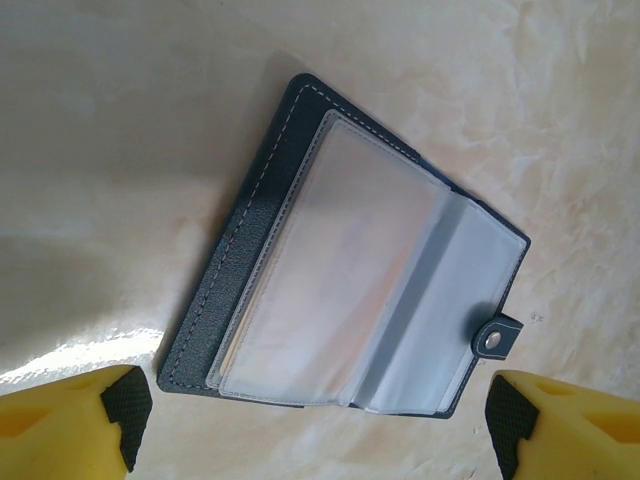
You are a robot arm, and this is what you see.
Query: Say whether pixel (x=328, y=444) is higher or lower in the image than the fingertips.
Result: Lower.
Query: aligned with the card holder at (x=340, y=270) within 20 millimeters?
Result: Yep.
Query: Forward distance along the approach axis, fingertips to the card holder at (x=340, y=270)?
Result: 49 millimeters.
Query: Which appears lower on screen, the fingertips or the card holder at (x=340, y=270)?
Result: The fingertips.
